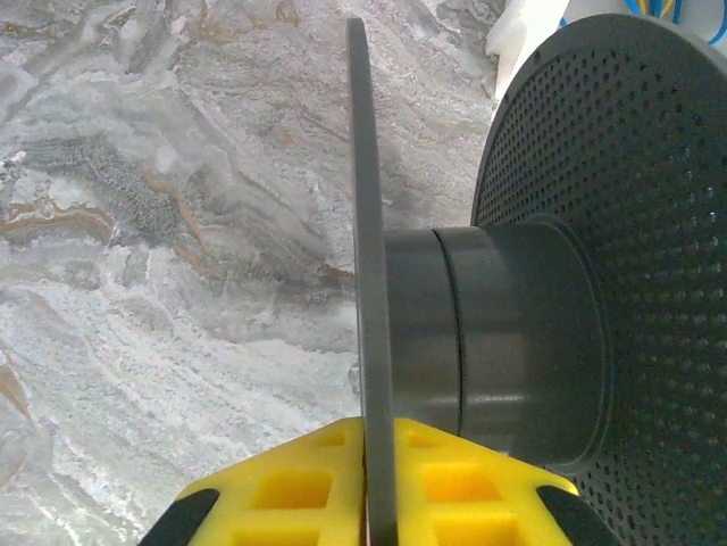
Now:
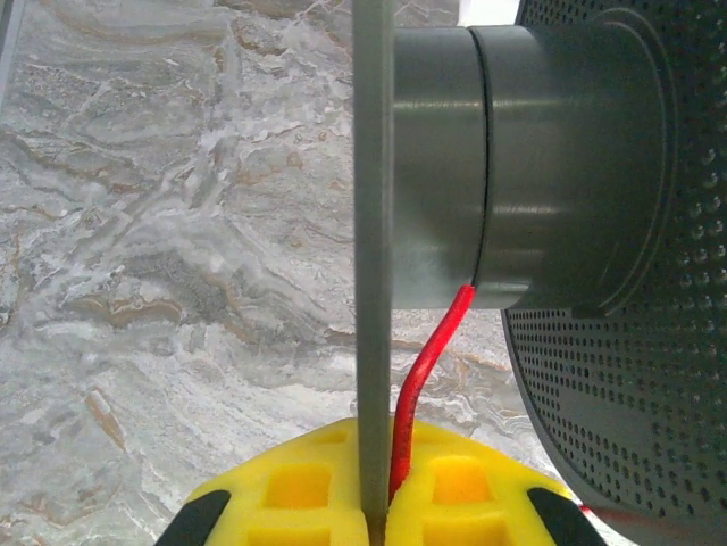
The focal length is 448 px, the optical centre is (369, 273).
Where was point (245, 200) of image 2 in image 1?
[212, 68]
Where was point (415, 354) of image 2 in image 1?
hidden
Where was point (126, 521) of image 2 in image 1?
[32, 511]
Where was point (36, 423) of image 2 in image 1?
out of view
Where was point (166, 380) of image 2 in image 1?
[89, 323]
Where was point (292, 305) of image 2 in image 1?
[274, 228]
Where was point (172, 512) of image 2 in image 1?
[97, 501]
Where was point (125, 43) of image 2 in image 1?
out of view
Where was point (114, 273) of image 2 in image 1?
[9, 163]
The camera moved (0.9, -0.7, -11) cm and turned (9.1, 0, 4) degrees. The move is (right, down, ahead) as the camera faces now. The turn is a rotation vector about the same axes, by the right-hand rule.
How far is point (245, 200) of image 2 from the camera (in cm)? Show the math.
Same point in image 1: (212, 68)
Lens distortion: small
Corrected for the turn = (212, 68) rotated by (-9.1, 0, -4) degrees = (210, 159)
Shift in y = 159 − 200 = -41 px
Pixels from centre = 159 − 273 = -114 px
Depth = (focal length × move down − pixels from centre × move ahead) / shift = (448 × (-0.7) − (-114) × (-11)) / (-41) = (-313.6 − 1254) / (-41) = -1567.6 / (-41) = 38.2 cm
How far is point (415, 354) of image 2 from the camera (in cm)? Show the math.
Same point in image 1: hidden, so can't triangulate
Depth by eye ≈ 37.1 cm
